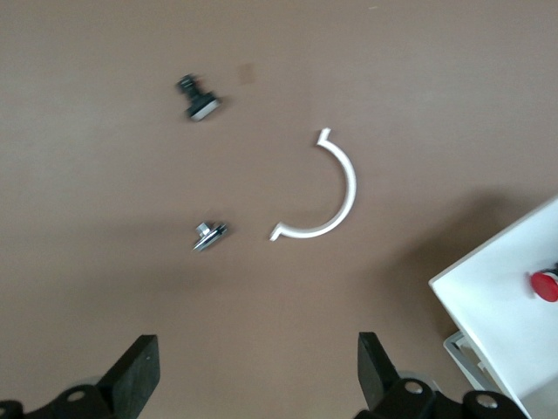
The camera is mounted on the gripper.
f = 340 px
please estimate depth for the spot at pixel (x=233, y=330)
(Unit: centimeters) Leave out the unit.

59.1

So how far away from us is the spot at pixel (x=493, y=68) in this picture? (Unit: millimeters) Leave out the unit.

516

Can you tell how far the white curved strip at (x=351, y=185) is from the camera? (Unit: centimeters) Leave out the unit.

53.7

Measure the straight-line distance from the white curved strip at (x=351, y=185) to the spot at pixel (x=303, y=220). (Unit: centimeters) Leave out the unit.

9.6

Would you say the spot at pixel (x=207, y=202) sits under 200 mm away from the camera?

No

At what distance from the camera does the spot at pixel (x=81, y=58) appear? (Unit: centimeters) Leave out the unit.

50.9

